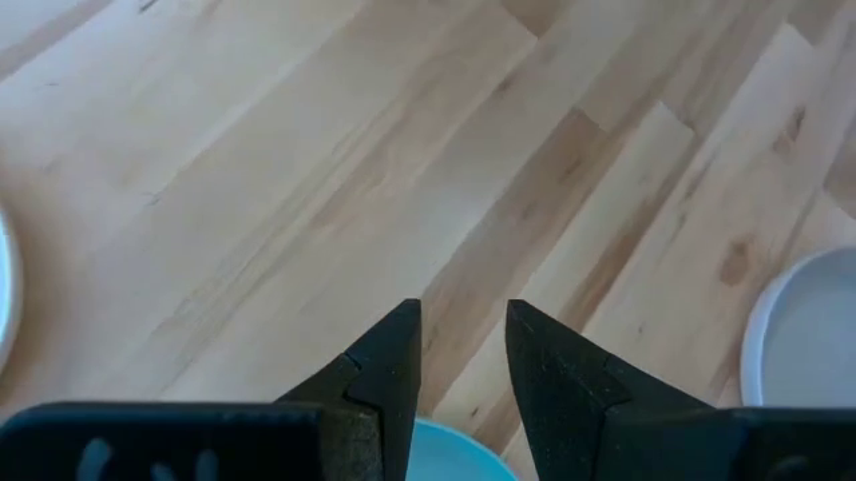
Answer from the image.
How far should the hand move laterally to line up with the white plate at (797, 358)? (in cm) 23.3 cm right
After going 6 cm forward, am I still short of the white plate at (797, 358)? True or false? true
How far is the white plate at (797, 358) displaced vertically from the end effector's aim, in the end effector frame? (in cm) 11.3 cm down
